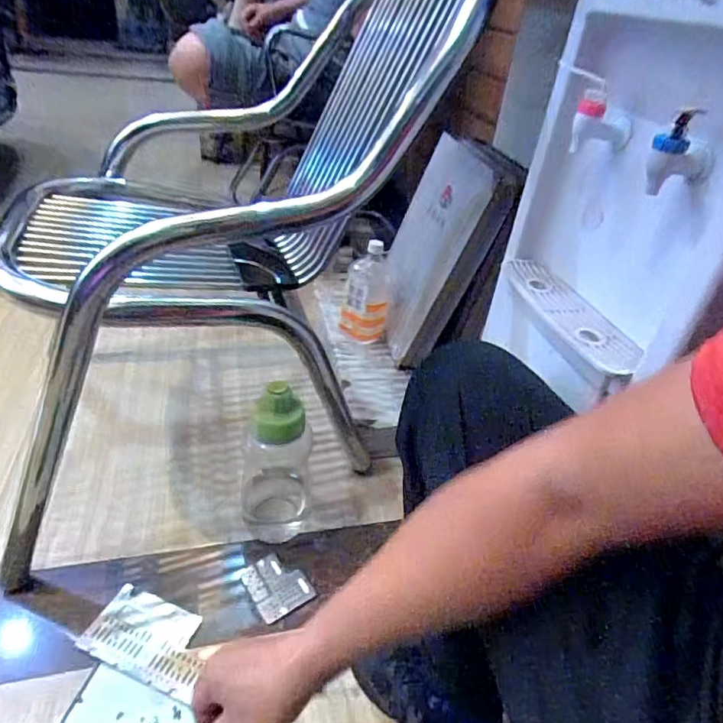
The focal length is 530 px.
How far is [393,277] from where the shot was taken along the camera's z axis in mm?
1129

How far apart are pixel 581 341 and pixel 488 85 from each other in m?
1.005

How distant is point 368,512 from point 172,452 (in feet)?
1.229

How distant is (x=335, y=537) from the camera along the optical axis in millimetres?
859

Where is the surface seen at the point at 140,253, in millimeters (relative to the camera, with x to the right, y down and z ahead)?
(-233, -115, 558)

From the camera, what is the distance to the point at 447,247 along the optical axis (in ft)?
3.476

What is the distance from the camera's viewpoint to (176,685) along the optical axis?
0.661 m

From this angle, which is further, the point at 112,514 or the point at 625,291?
the point at 112,514

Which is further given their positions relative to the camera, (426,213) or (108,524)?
(426,213)

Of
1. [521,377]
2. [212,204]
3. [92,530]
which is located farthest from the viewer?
[212,204]

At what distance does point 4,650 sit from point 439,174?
1084mm

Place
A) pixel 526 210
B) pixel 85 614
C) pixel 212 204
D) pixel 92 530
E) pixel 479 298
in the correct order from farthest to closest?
1. pixel 479 298
2. pixel 212 204
3. pixel 92 530
4. pixel 85 614
5. pixel 526 210

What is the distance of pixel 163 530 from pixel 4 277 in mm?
439

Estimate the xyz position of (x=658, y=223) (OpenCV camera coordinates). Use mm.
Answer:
(277, -129, 481)

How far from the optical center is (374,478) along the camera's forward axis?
3.191 feet

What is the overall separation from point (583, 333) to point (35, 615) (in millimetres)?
779

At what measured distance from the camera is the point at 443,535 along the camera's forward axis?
1.193 feet

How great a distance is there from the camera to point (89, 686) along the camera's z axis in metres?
0.655

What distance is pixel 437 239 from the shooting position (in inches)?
42.91

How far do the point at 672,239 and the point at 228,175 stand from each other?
237.1 cm

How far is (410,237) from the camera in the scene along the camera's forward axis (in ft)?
3.773

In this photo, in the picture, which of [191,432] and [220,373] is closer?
[191,432]

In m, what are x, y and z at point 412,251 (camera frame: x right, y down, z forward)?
(0.111, -0.240, 1.130)
